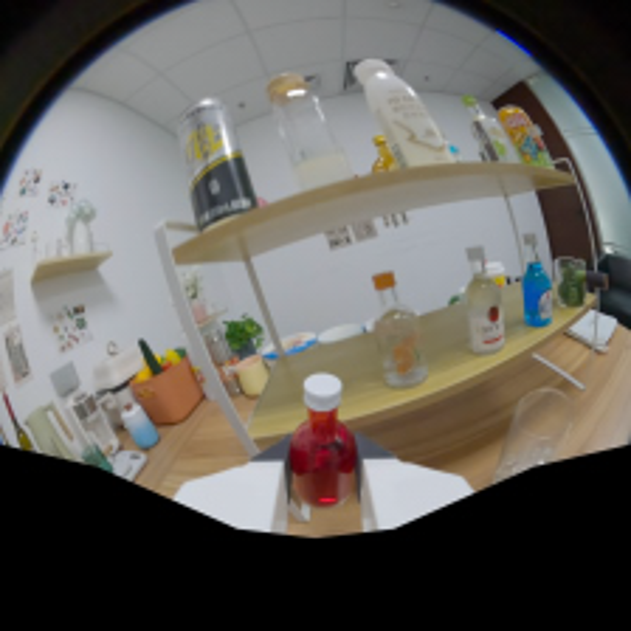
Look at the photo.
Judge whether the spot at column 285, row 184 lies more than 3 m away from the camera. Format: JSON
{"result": false}
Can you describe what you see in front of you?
I see a two-level shelf of assorted bottles and drinks standing on a wooden counter in a white-walled room, with a bottle of red liquid between the gripper's jaws.
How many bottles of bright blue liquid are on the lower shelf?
There is one bottle of bright blue liquid on the lower shelf.
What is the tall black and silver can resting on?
The upper shelf
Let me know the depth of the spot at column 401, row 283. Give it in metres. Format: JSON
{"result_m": 1.97}
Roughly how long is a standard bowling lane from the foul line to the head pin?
It is about 18 metres, or 60 feet, long.
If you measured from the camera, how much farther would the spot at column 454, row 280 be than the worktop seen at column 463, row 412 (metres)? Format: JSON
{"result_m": 1.62}
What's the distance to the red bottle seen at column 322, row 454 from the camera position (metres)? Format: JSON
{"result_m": 0.10}
